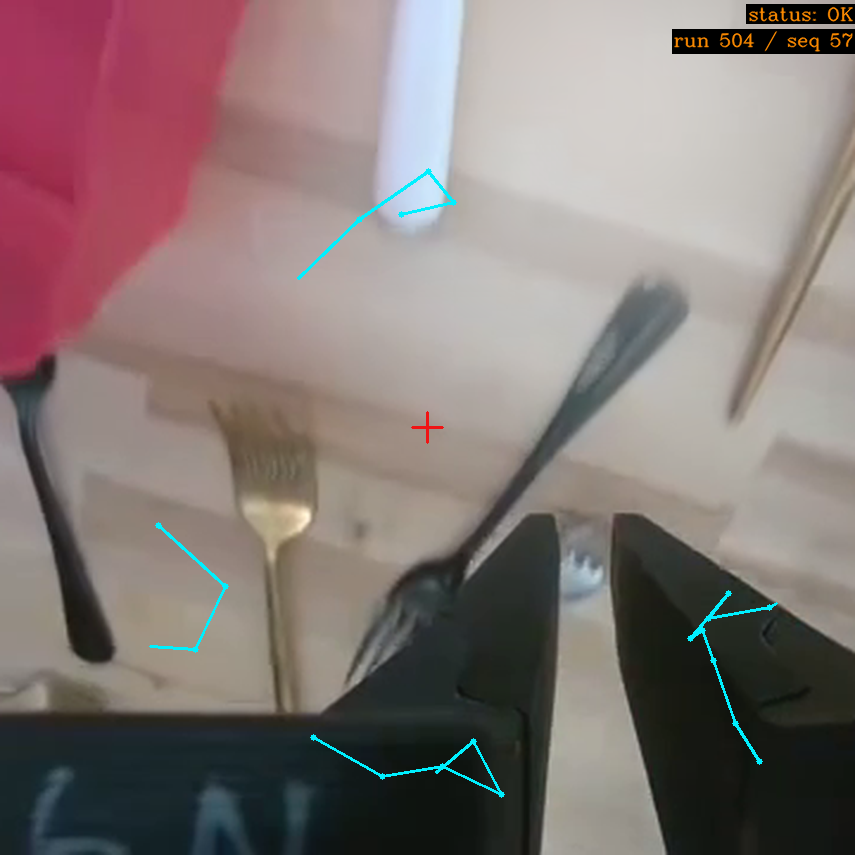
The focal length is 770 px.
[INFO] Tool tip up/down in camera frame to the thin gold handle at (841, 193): Up.
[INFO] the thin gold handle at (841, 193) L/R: Right.
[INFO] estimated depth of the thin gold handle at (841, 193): 0.19 m.
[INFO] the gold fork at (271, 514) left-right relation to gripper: Left.
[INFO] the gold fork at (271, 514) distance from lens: 0.26 m.
